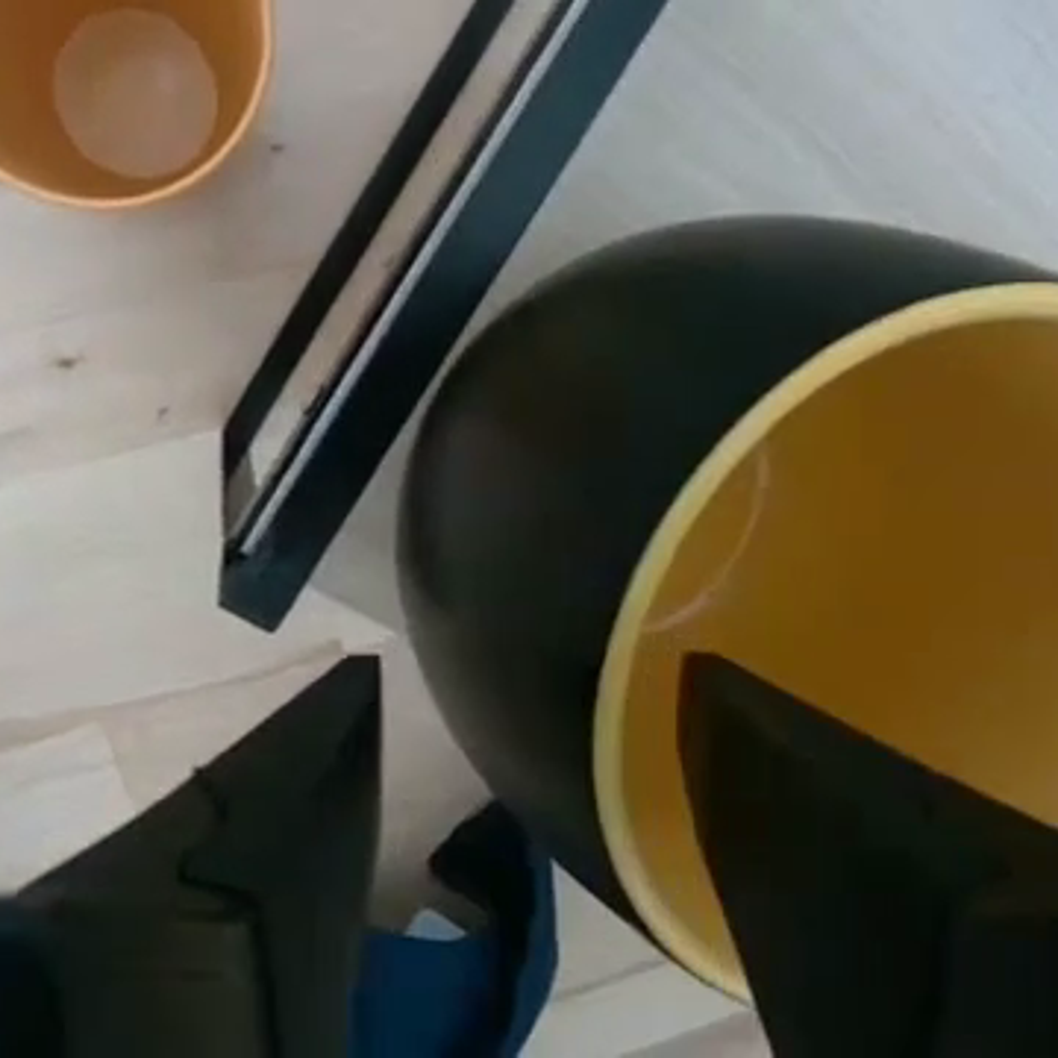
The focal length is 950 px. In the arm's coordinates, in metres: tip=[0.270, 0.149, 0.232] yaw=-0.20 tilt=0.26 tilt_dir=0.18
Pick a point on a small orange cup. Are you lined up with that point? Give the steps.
Small orange cup: pixel (92, 92)
Where the gripper would land: (536, 703)
Error right in the image ≈ -0.066 m
Error up in the image ≈ 0.107 m
Image right, in the arm's axes = (cos(yaw), sin(yaw)) = (cos(-0.20), sin(-0.20)) = (0.980, -0.199)
Image up, in the arm's axes = (-sin(yaw), cos(yaw)) = (0.199, 0.980)
Move = error right × image right + error up × image up = -0.066 × (0.980, -0.199) + 0.107 × (0.199, 0.980) = (-0.043, 0.118) m
Goal = tip + move = (0.270, 0.149) + (-0.043, 0.118) = (0.227, 0.267) m
Length of the move = √((-0.043)² + 0.118²) = 0.126 m
Lined up (within 0.02 m)? 0.126 ≥ 0.02, so no
